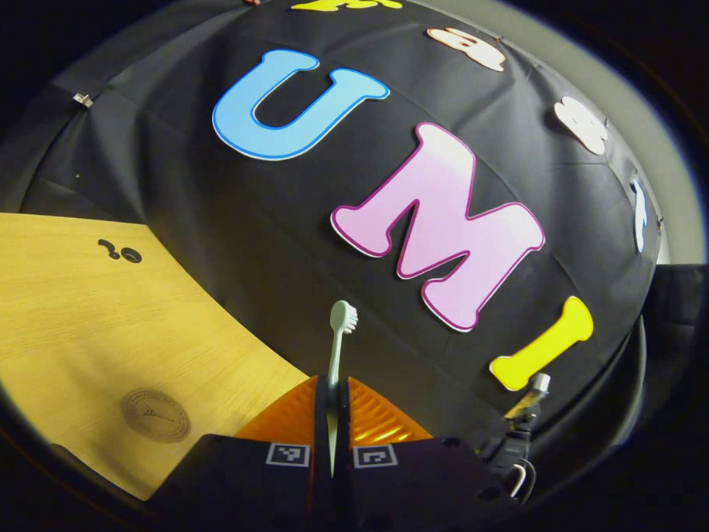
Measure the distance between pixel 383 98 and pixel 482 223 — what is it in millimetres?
324

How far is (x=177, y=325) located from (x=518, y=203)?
70.5cm

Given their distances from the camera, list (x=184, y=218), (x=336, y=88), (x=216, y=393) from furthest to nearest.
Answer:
(x=184, y=218)
(x=336, y=88)
(x=216, y=393)

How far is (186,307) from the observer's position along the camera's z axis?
1.351ft

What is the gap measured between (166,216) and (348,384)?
567 millimetres

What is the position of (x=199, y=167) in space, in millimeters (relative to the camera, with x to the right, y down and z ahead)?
(-312, -234, 398)

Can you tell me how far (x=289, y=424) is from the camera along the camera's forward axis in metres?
0.080

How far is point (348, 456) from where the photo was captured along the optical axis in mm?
60

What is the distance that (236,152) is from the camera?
15.03 inches

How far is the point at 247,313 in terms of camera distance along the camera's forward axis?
0.478m

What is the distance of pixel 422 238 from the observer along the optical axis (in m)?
0.406

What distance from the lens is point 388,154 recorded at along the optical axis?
1.266ft

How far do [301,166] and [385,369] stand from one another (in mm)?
464

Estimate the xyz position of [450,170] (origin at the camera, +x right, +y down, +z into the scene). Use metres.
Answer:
(0.175, -0.194, 0.392)

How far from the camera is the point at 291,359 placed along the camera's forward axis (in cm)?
49.5

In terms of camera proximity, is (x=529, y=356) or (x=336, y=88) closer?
(x=336, y=88)

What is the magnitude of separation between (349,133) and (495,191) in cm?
29.5

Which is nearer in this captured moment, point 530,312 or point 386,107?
point 386,107

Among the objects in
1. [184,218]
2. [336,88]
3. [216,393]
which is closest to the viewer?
[216,393]

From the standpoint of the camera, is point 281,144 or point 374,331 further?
point 374,331

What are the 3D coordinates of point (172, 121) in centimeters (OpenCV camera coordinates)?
(-41.5, -39.2, 36.1)

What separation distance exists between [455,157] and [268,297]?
0.466 meters

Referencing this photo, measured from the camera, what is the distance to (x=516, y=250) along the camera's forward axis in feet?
1.364
